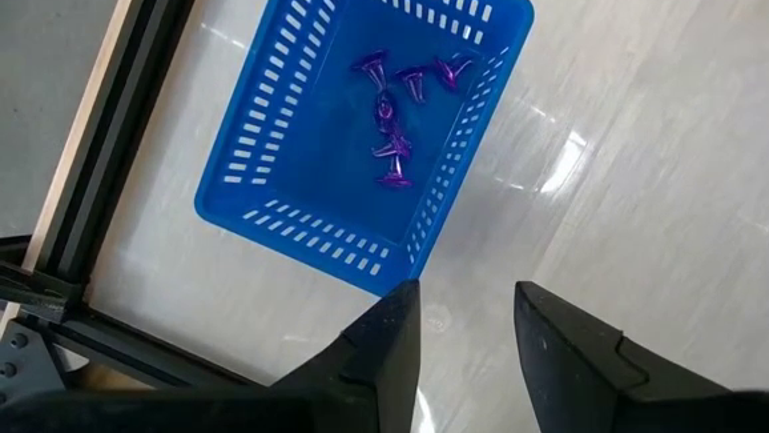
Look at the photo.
Right now, the blue basket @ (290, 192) is 17.5cm from the gripper tips.
